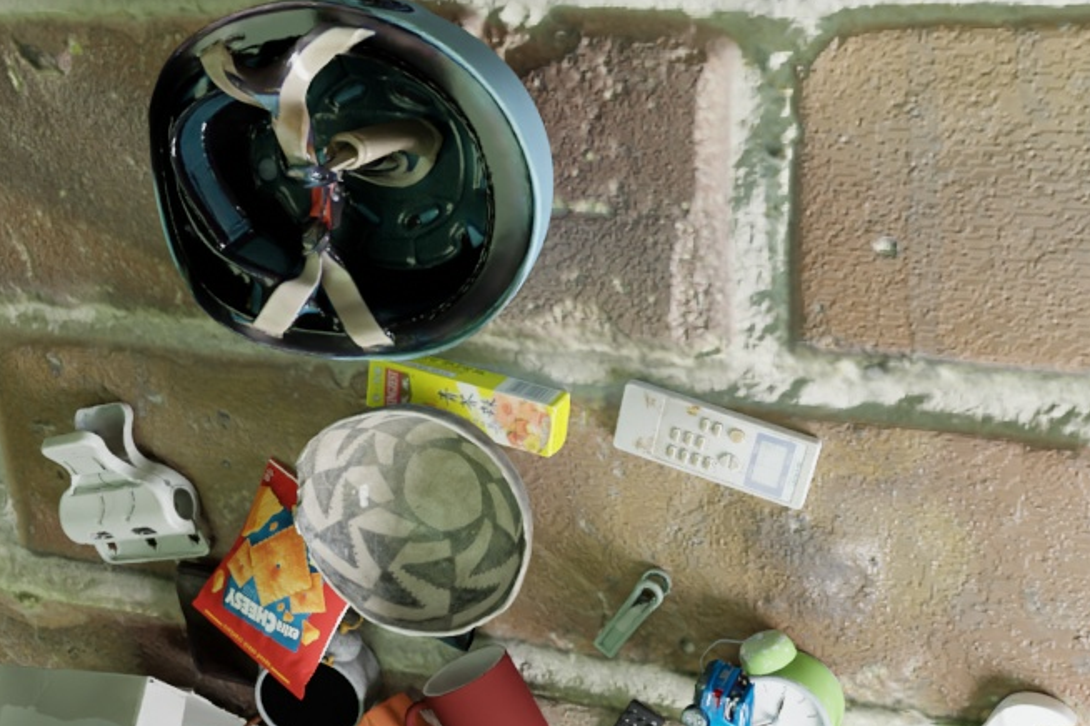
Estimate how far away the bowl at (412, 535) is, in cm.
109.1
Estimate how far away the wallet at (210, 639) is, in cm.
130.3
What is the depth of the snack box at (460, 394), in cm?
108.9
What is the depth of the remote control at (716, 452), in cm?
102.6
